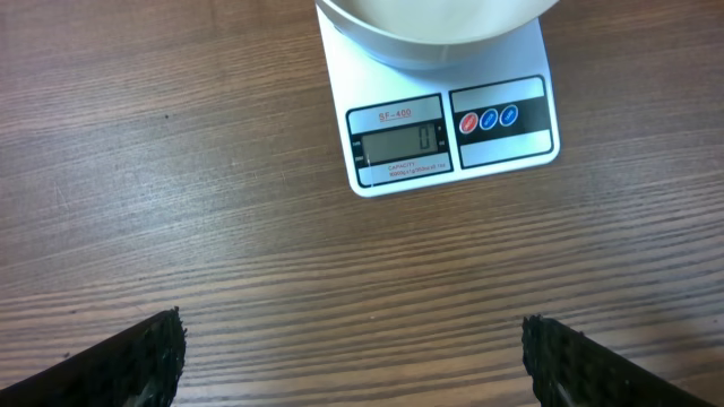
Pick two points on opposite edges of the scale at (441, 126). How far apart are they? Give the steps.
True span ≈ 15.1 cm
Opposite edges: (335, 104), (548, 65)
Apparent span = √((548 − 335)² + (104 − 65)²) = 217 px
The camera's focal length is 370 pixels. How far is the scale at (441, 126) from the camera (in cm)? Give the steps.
Depth = focal length × true span ÷ apparent span = 370 × 15.1 ÷ 217 = 25.7 cm
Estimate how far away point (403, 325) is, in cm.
27.1
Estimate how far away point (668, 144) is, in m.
0.27
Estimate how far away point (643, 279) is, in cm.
27.1
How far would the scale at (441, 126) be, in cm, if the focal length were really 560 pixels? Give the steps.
Depth = focal length × true span ÷ apparent span = 560 × 15.1 ÷ 217 = 39.0 cm
